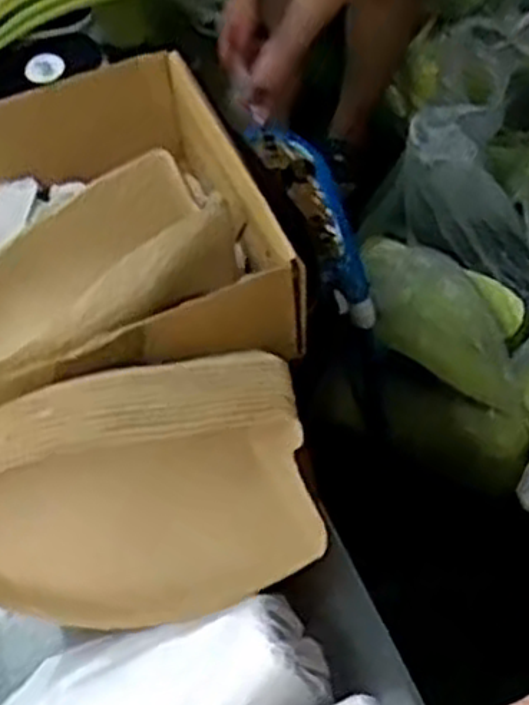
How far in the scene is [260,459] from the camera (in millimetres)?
529

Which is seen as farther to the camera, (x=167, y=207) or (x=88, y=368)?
(x=167, y=207)

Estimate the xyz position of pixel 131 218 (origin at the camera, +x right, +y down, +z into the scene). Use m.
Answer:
(-0.087, -0.086, 0.674)

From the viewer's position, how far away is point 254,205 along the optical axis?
64.0cm

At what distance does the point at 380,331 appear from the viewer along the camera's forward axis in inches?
55.22

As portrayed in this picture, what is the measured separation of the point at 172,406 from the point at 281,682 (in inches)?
6.22

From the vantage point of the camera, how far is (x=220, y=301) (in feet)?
1.945

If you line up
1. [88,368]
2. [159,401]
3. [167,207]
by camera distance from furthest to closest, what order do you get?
[167,207], [88,368], [159,401]

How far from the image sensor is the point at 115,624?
537 mm

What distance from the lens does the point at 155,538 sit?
53.7 cm

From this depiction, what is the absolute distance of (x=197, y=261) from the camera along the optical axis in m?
0.644

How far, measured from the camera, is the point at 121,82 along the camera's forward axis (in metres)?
0.713

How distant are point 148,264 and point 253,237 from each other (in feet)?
0.271

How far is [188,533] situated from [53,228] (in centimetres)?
24.4

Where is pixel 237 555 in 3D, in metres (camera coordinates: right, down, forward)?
(-0.016, 0.116, 0.540)

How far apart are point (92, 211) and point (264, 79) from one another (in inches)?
27.99

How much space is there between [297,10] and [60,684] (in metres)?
0.941

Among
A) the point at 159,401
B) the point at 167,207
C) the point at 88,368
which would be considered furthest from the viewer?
the point at 167,207

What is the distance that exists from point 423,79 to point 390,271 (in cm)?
46.4

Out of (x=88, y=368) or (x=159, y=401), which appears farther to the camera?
(x=88, y=368)

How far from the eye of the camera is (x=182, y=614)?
0.541 metres

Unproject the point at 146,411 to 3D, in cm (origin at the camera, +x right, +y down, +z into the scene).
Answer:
(-6.2, 3.3, 51.7)
